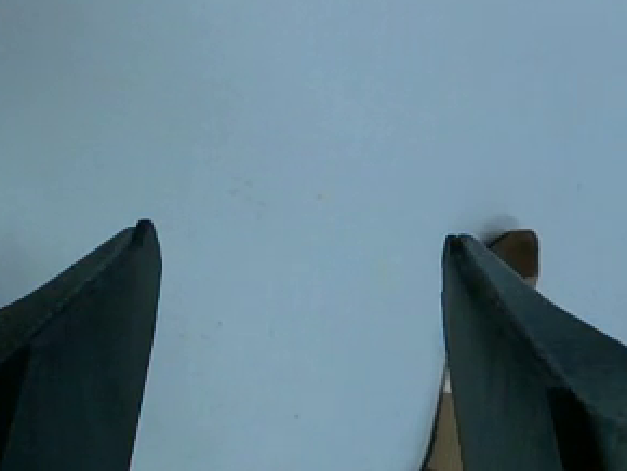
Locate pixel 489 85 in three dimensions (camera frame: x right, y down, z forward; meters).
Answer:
(0.121, -0.103, 0.570)

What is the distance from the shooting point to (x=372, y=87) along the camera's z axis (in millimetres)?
484

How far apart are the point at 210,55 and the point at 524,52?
0.29 m

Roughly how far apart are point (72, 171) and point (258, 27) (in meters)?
0.12

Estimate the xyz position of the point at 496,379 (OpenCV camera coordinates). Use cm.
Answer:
(2.2, 1.7, 10.4)

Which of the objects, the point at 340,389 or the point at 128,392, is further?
the point at 340,389

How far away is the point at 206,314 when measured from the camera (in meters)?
0.42

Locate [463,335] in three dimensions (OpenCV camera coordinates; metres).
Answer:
(0.023, 0.015, 0.129)

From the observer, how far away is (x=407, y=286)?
1.749 feet

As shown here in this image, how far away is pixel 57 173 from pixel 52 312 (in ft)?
0.85

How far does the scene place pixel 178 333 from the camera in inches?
16.02

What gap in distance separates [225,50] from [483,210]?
0.826 feet

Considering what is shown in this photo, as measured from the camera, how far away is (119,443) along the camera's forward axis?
0.13 metres

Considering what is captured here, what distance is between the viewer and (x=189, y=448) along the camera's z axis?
1.386 feet

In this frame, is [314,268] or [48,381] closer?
[48,381]

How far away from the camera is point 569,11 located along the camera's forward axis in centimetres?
63.7

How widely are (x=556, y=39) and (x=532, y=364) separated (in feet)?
1.92

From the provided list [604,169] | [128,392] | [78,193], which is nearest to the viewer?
[128,392]

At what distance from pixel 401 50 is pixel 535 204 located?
0.645 ft

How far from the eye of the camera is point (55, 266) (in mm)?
356

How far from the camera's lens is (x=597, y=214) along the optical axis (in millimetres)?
714

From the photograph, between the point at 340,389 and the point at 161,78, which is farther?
the point at 340,389

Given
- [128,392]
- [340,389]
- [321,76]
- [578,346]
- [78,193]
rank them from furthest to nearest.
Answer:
[340,389] → [321,76] → [78,193] → [128,392] → [578,346]
